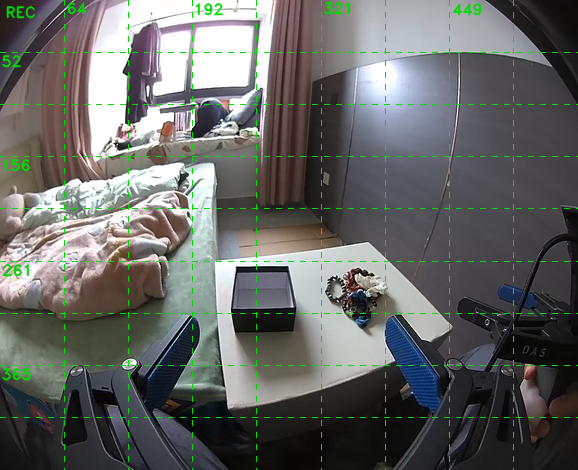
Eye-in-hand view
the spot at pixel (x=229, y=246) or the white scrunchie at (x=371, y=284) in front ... the white scrunchie at (x=371, y=284)
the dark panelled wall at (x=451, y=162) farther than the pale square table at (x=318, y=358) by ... 0.28 meters
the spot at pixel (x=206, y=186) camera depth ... 1.08 meters
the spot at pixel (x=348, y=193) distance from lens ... 1.33 meters
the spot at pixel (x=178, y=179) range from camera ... 0.91 meters
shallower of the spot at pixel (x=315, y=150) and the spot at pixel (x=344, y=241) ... the spot at pixel (x=344, y=241)
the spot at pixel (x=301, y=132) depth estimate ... 1.65 meters
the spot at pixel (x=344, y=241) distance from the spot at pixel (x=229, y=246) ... 0.76 meters
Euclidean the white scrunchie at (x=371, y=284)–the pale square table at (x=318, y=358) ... 0.20 meters
